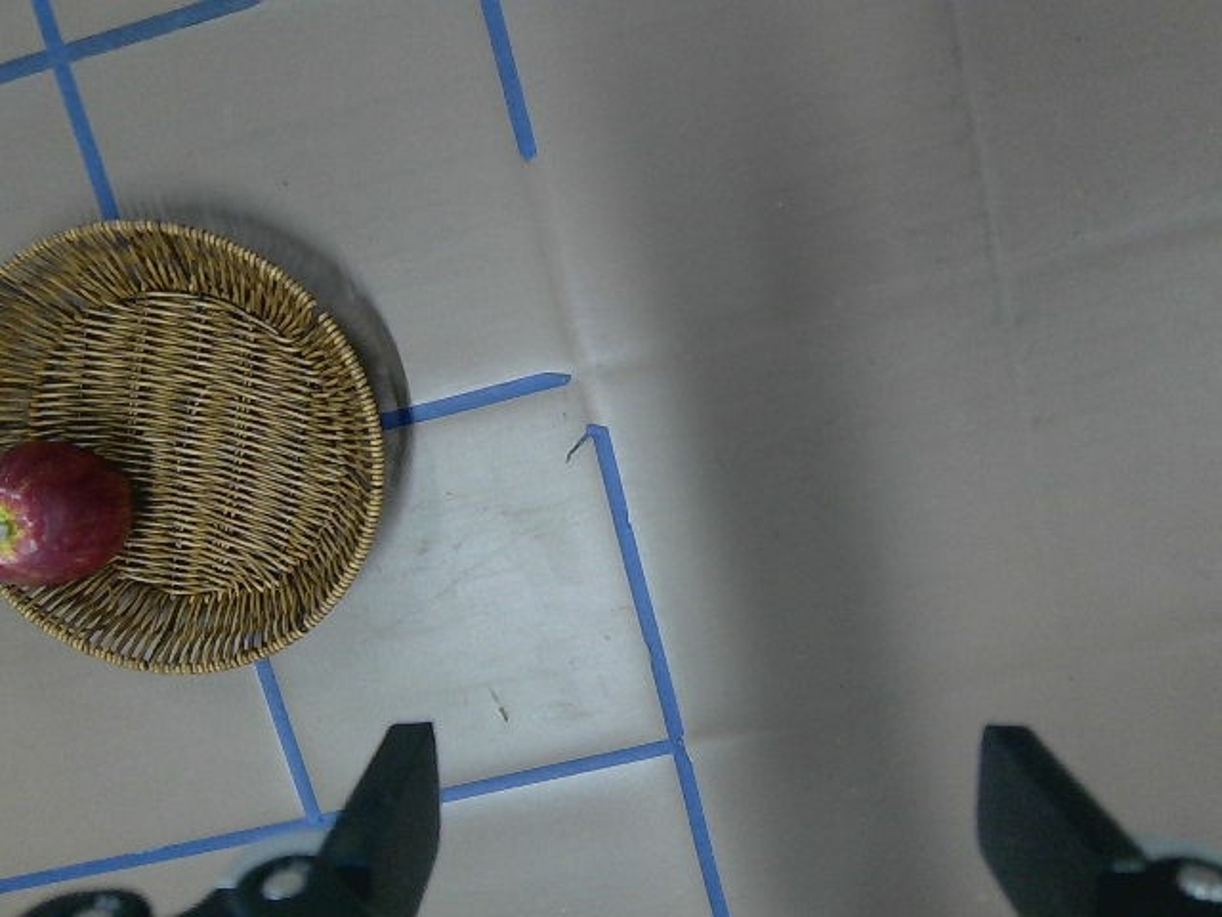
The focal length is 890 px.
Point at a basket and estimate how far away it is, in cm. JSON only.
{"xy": [212, 442], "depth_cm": 49.5}
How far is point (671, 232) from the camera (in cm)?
48.6
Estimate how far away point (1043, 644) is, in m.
0.544
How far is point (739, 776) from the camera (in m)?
0.552
